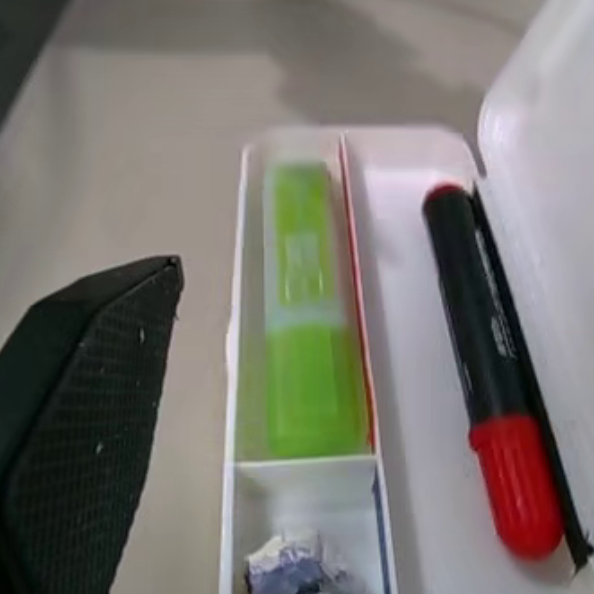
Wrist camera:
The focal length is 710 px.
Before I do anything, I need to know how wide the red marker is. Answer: 1.6cm
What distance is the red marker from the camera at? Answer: 18.0cm
